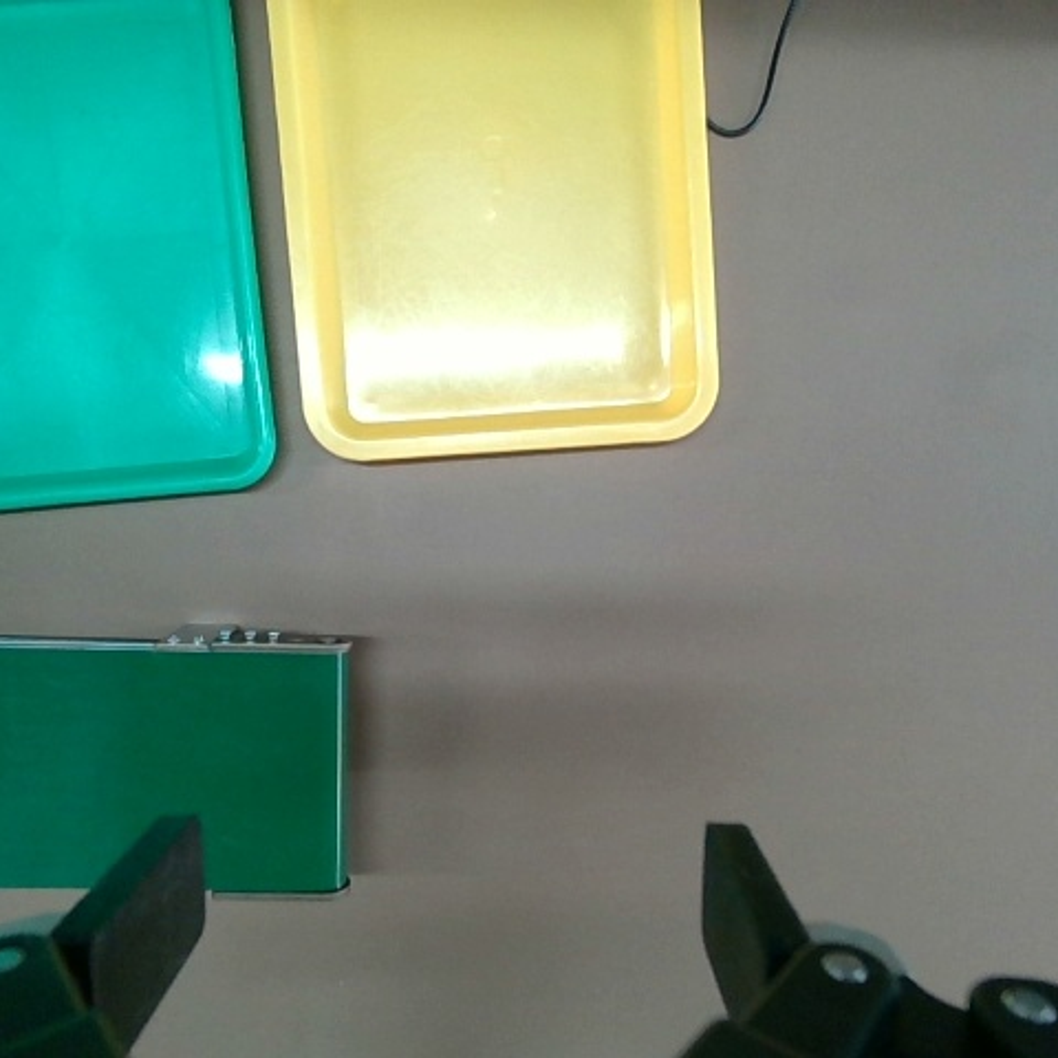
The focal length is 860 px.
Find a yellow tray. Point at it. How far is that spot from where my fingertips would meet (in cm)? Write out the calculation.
Where the fingertips would meet: pixel (460, 843), depth ≈ 16.4 cm
Yellow tray: pixel (494, 159), depth ≈ 55.2 cm
Ahead = object depth - fingertip depth = 55.2 - 16.4 = 38.8 cm
Right of the fingertips ≈ -0.4 cm
Down from the fingertips ≈ -30.2 cm
Straight-line distance = √(ahead² + right² + down²) = √(38.8² + (-0.4)² + (-30.2)²) = 49.2 cm
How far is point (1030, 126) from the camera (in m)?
0.563
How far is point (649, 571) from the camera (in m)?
0.580
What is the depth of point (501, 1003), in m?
0.603
